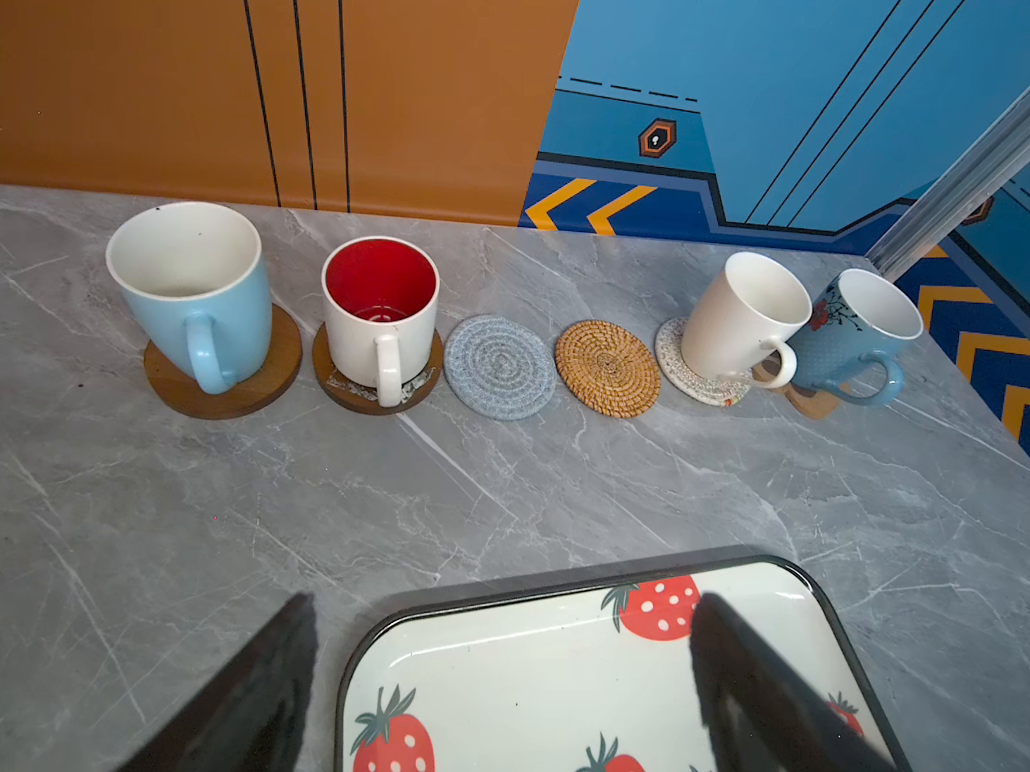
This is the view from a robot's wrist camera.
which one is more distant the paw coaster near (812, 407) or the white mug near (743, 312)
the paw coaster
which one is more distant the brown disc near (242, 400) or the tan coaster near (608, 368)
the tan coaster
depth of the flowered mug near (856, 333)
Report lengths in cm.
Roughly 42.7 cm from the viewpoint.
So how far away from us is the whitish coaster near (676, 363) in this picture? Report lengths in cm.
48.4 cm, roughly.
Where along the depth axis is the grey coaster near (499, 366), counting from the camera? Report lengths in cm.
I'd say 43.3 cm.
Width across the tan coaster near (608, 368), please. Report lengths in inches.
I'd estimate 4.3 in.
